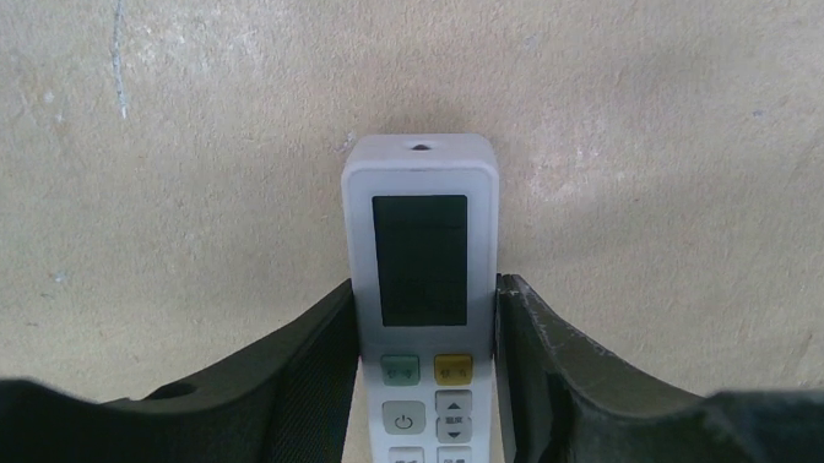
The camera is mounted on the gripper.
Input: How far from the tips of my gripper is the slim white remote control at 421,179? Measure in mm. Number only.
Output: 43
